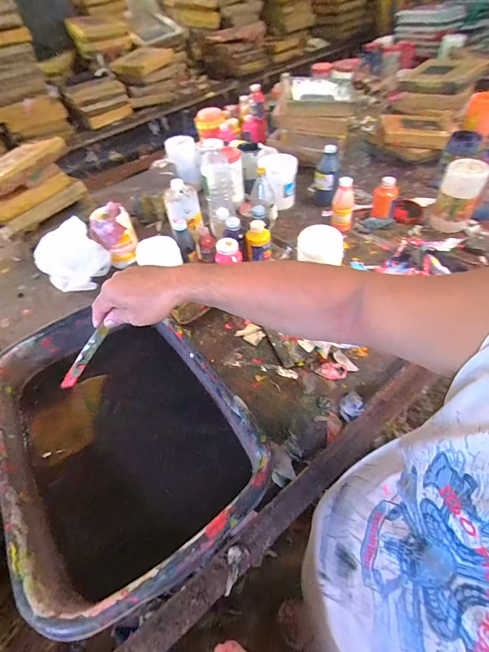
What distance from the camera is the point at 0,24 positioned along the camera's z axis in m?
1.330

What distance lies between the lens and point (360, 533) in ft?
1.196

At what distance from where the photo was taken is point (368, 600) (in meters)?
0.321

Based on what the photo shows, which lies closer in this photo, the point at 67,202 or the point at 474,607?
the point at 474,607

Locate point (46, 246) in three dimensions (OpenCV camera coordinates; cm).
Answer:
(-51.4, -20.7, 88.3)

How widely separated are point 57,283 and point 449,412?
3.134 ft

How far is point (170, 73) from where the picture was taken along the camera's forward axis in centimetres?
177.0

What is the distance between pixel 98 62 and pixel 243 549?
2365 mm

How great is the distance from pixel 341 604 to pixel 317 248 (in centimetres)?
62.1

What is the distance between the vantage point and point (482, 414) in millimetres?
268

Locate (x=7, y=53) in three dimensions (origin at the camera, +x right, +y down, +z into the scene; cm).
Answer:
(-96.8, -111.2, 138.6)

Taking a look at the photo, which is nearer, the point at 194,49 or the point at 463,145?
the point at 463,145

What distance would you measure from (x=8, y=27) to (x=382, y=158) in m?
1.557

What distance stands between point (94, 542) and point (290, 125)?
1278mm

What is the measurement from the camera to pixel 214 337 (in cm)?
76.6

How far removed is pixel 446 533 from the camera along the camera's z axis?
0.270 metres

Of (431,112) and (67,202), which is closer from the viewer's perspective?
(67,202)

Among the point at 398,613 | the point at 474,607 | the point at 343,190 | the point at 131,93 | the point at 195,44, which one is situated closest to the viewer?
the point at 474,607

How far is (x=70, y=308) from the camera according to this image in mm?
873

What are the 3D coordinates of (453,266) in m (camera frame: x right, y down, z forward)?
(0.536, -0.152, 0.870)

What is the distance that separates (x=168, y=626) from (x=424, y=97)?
1.979 m

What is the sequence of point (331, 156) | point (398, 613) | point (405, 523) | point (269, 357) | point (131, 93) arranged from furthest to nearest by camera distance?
point (131, 93) > point (331, 156) > point (269, 357) > point (405, 523) > point (398, 613)

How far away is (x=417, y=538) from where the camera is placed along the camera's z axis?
1.024ft
